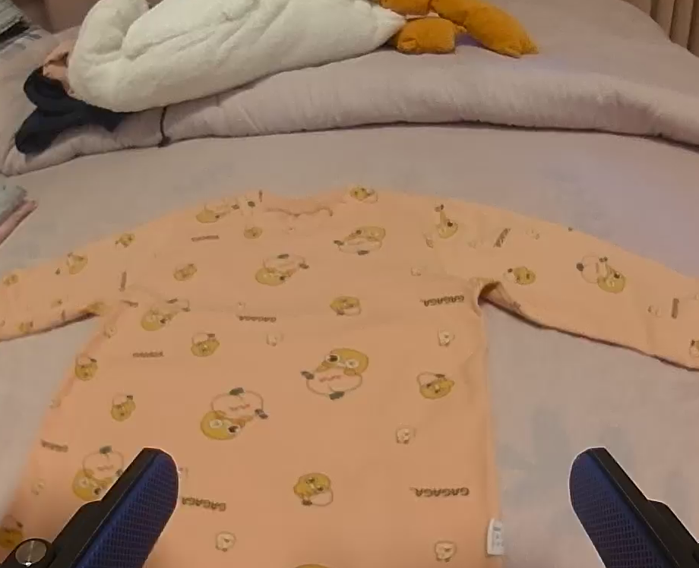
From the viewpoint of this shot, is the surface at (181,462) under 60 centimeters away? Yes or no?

Yes.

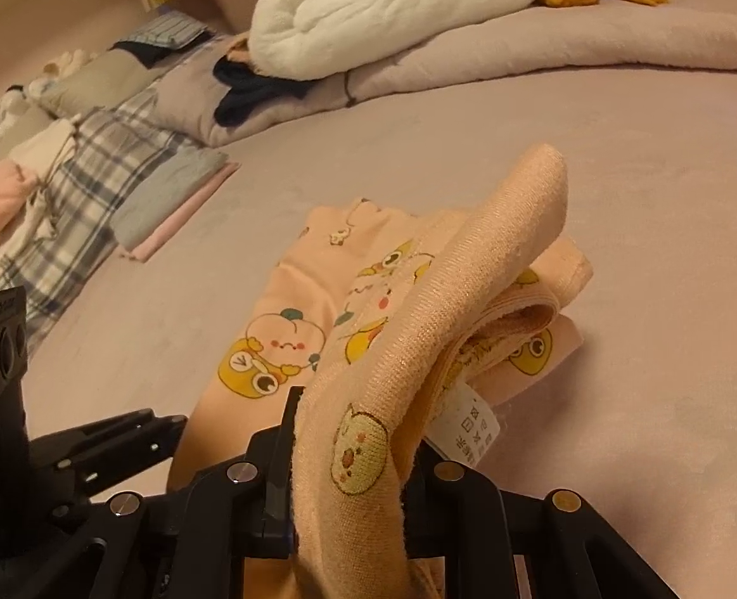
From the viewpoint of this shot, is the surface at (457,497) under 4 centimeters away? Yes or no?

No.

